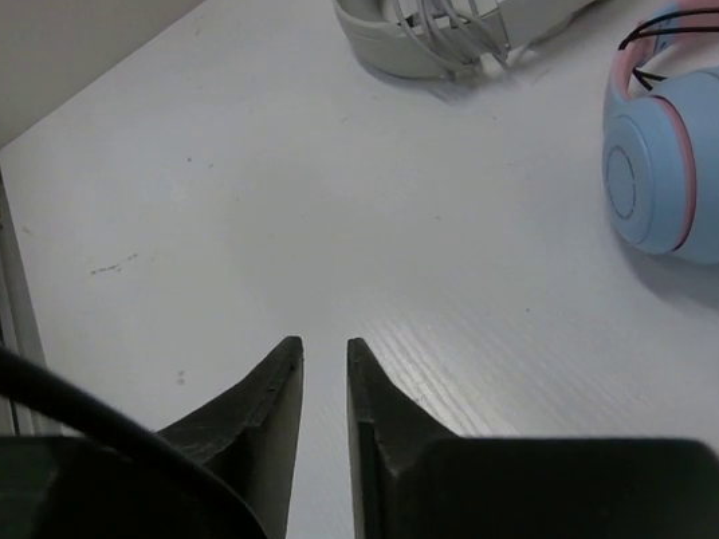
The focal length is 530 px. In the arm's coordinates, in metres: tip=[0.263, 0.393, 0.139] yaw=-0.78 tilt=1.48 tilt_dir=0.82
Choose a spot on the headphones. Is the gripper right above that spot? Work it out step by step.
Headphones: pixel (682, 146)
Where the gripper would land: (419, 462)
Offset right in the image ≈ 0.126 m
Offset up in the image ≈ 0.086 m
Image right, in the arm's axes = (cos(yaw), sin(yaw)) = (cos(-0.78), sin(-0.78)) = (0.711, -0.703)
Image up, in the arm's axes = (-sin(yaw), cos(yaw)) = (0.703, 0.711)
Move = offset right × image right + offset up × image up = 0.126 × (0.711, -0.703) + 0.086 × (0.703, 0.711) = (0.150, -0.027) m
Goal = tip + move = (0.263, 0.393) + (0.150, -0.027) = (0.413, 0.366) m
Distance to move = √(0.150² + (-0.027)²) = 0.152 m
Lined up (within 0.02 m)? 0.152 ≥ 0.02, so no
